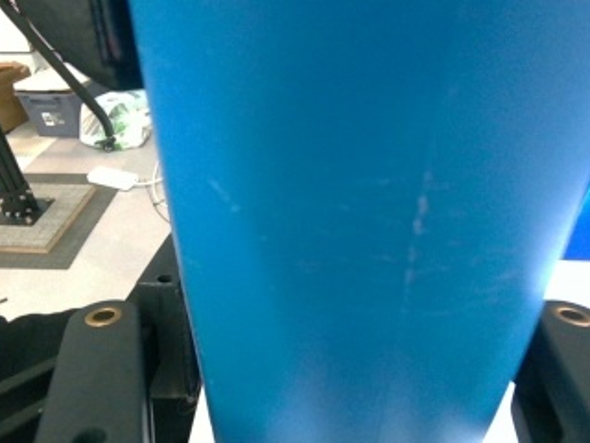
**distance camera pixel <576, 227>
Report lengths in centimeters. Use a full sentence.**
From the lens, pixel <576, 227> is about 36.4 cm away.

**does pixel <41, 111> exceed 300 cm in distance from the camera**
No

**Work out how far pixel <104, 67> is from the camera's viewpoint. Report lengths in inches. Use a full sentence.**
The depth of pixel <104, 67> is 1.6 in.

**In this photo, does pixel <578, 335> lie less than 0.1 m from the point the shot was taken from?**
Yes

